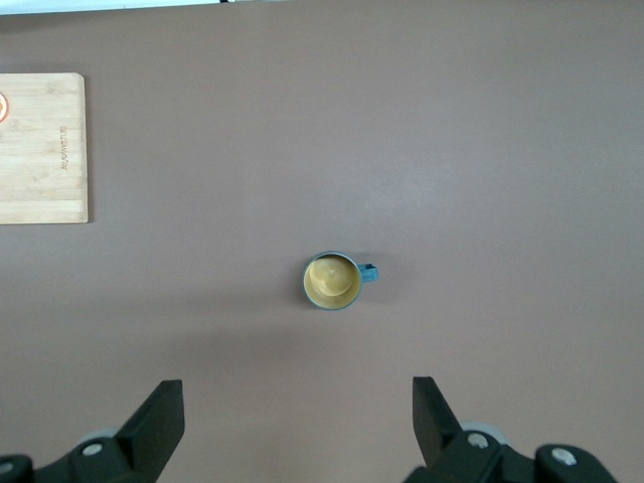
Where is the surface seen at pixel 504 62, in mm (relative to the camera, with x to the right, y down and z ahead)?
(289, -289, 619)

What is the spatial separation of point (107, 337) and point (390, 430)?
0.501 m

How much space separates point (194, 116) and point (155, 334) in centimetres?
36.8

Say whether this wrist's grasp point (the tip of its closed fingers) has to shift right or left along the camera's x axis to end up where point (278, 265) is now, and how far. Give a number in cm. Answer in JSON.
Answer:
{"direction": "left", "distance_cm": 6.5}

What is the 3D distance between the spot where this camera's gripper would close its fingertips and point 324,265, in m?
0.453

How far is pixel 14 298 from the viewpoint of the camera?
65.0 centimetres

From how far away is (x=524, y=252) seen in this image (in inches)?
24.79

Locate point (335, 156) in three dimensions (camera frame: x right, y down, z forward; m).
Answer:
(0.018, -0.140, 0.631)

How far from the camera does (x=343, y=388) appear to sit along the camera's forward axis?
0.645 m

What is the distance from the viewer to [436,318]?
2.090 ft

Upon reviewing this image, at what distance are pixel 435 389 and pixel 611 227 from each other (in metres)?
0.647

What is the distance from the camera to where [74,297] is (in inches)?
25.56

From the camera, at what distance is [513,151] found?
0.624 m

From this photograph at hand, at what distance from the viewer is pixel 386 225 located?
2.077 feet

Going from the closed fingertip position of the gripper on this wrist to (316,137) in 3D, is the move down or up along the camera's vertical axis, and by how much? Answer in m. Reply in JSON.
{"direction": "up", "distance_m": 0.231}

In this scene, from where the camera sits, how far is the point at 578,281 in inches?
24.77

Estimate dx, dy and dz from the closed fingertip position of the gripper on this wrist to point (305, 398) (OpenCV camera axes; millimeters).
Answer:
(-21, 200, 483)

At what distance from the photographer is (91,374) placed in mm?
654

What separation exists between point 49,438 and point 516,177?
895 millimetres

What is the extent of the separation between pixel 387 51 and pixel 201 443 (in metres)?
0.717

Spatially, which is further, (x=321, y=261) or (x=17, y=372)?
(x=17, y=372)

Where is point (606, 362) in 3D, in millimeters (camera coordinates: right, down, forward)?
(463, 197, 633)

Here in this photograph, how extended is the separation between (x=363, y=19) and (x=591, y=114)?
1.297 feet
